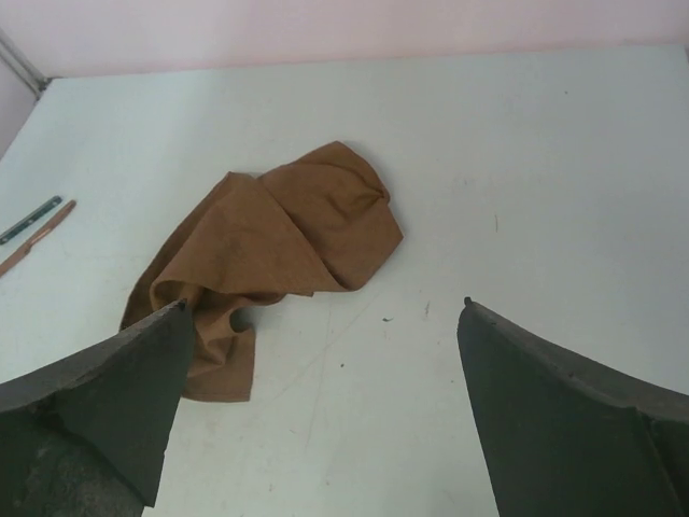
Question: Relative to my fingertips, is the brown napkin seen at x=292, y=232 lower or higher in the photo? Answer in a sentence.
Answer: The brown napkin seen at x=292, y=232 is higher in the photo.

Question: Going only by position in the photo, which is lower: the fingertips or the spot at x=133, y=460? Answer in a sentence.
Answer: The spot at x=133, y=460 is lower in the photo.

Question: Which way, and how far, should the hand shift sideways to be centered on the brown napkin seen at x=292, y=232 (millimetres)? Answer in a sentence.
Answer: I need to move sideways to line up with the brown napkin seen at x=292, y=232, and the move is 44 mm to the left.

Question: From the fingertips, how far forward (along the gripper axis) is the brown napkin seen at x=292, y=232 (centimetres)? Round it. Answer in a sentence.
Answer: The approach-axis offset between the TCP and the brown napkin seen at x=292, y=232 is 31 cm.

